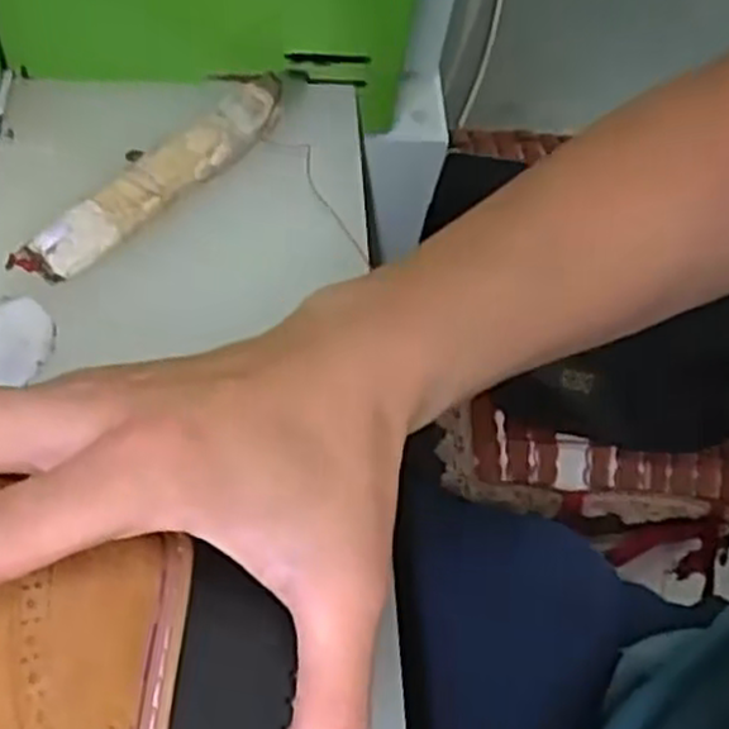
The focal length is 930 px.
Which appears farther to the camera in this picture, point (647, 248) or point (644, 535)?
point (644, 535)

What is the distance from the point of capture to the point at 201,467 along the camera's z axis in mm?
232

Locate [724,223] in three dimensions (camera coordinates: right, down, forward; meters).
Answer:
(0.133, -0.052, 0.364)

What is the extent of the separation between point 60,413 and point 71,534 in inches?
1.38

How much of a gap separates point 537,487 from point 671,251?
1.028ft

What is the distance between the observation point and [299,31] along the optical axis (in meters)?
0.582

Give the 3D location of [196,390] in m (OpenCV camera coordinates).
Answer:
(-0.045, 0.007, 0.245)

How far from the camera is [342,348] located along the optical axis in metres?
0.284

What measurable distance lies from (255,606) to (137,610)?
0.105 ft

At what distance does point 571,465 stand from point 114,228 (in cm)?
37.3

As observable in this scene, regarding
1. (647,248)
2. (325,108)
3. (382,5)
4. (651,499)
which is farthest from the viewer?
(651,499)

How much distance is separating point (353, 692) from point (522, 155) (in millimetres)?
584

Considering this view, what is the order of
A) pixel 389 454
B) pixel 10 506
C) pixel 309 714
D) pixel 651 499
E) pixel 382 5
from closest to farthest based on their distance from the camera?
pixel 10 506
pixel 309 714
pixel 389 454
pixel 382 5
pixel 651 499

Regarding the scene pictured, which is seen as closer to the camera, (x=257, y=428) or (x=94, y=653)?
(x=94, y=653)

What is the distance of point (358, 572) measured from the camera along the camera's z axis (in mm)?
247

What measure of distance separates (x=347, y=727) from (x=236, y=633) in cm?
3.7

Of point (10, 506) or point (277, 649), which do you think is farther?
point (277, 649)

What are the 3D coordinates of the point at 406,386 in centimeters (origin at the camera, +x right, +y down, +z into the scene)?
(1.3, 0.7, 28.7)

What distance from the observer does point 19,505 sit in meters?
0.208

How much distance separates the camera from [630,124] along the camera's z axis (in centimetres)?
37.2

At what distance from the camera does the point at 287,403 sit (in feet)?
0.852

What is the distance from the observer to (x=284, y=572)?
9.57 inches

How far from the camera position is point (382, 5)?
57.4 centimetres
